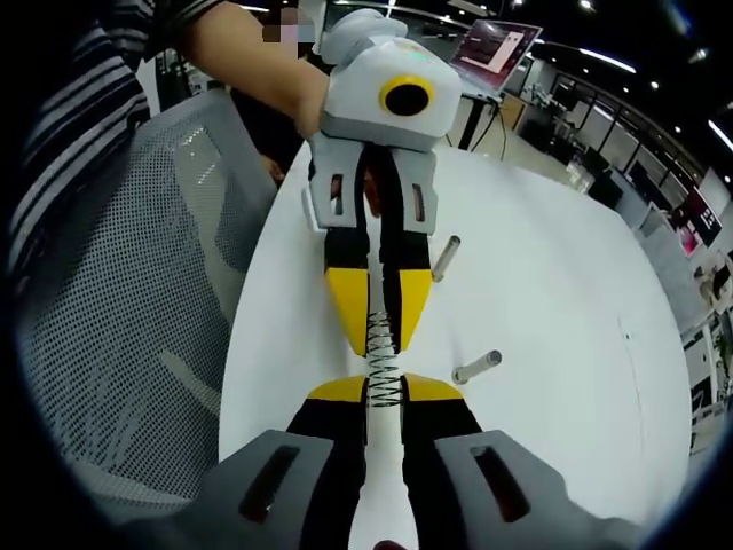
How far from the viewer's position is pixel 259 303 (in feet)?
0.679

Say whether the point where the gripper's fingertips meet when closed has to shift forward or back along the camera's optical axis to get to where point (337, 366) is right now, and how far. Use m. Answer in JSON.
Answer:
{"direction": "forward", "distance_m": 0.060}

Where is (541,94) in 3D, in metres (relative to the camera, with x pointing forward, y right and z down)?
(2.891, 3.204, -3.421)

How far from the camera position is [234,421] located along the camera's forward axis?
140mm

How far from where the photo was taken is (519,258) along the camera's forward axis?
0.303 meters

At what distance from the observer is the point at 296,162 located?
0.362 meters

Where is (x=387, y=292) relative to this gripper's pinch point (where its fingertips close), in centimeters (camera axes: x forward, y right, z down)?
(1.7, 0.3, -4.9)

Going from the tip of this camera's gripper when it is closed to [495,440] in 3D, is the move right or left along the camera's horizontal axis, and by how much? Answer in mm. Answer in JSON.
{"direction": "right", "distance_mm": 30}

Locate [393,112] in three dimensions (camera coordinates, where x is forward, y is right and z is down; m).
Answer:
(0.107, 0.009, -0.083)

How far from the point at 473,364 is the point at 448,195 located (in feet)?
0.913

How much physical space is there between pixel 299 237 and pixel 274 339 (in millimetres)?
120

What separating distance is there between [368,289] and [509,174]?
0.534 metres

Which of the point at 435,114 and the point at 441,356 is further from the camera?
the point at 441,356

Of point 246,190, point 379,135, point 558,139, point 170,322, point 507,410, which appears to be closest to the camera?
point 379,135

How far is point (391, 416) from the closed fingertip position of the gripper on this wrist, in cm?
6.6

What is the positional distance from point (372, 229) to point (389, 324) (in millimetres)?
171

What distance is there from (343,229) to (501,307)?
0.682ft

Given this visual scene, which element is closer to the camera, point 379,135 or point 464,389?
point 379,135

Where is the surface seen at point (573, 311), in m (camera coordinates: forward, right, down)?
(0.260, 0.285, 0.057)

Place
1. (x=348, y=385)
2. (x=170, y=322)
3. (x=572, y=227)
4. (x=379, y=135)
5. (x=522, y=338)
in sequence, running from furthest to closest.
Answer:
(x=572, y=227) → (x=522, y=338) → (x=170, y=322) → (x=379, y=135) → (x=348, y=385)

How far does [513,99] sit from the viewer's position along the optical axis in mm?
3096

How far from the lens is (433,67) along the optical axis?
0.275ft

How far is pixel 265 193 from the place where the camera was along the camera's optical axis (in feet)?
0.958

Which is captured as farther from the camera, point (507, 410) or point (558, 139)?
point (558, 139)

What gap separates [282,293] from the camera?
217mm

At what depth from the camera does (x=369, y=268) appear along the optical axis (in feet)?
0.827

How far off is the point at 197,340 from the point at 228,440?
0.308 feet
